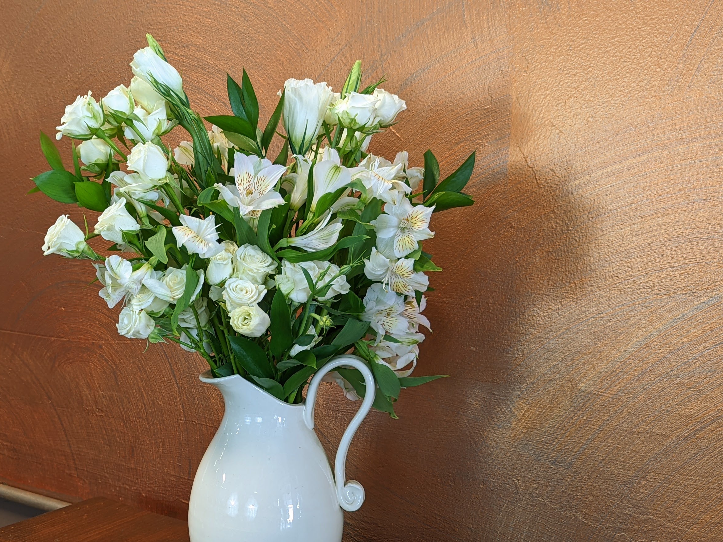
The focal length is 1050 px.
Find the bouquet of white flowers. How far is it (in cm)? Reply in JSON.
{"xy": [255, 225], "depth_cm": 110.3}
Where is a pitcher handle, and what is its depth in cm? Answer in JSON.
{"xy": [344, 487], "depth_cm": 121.3}
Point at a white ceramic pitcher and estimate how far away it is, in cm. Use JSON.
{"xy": [271, 502], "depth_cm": 116.7}
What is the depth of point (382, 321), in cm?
118.2
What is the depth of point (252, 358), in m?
1.17
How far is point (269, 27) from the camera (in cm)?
148.0
